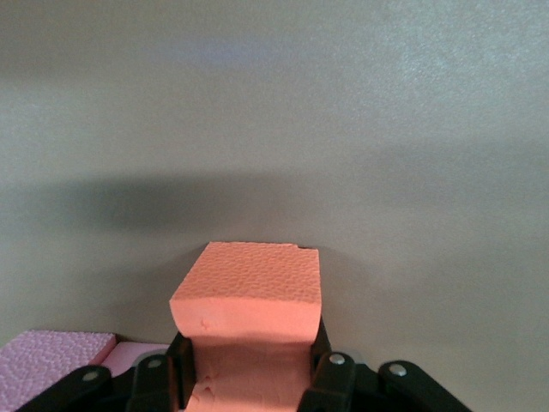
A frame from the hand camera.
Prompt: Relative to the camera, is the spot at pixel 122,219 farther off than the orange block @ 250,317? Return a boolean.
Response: True

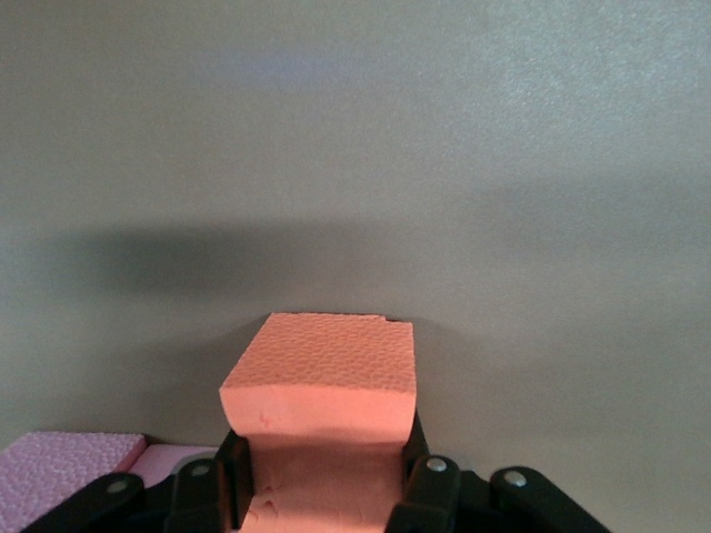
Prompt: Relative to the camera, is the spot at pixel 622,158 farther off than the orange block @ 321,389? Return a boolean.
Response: True

